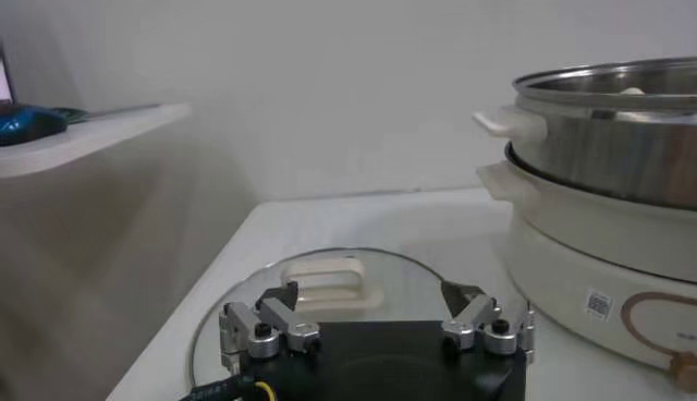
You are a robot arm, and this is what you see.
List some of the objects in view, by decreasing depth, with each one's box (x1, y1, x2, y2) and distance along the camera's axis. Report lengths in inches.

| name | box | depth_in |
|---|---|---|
| glass pot lid | [189, 248, 451, 385] | 14.3 |
| blue computer mouse | [0, 104, 68, 146] | 13.7 |
| white electric cooker | [478, 145, 697, 393] | 10.5 |
| stainless steel steamer pot | [475, 58, 697, 210] | 9.3 |

